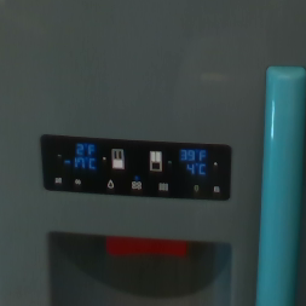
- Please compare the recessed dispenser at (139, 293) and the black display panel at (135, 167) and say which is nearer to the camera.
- The black display panel.
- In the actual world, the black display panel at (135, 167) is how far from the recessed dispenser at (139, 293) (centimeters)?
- 9.5 cm.
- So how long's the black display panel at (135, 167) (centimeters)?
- 8.4 cm.
